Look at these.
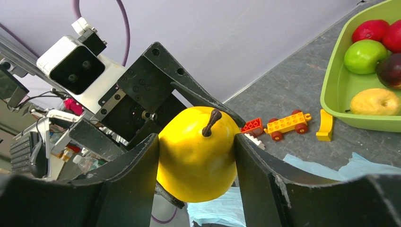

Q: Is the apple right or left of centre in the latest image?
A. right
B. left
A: A
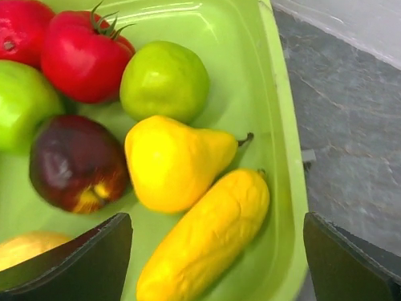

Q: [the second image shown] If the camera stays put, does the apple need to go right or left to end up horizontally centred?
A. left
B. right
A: B
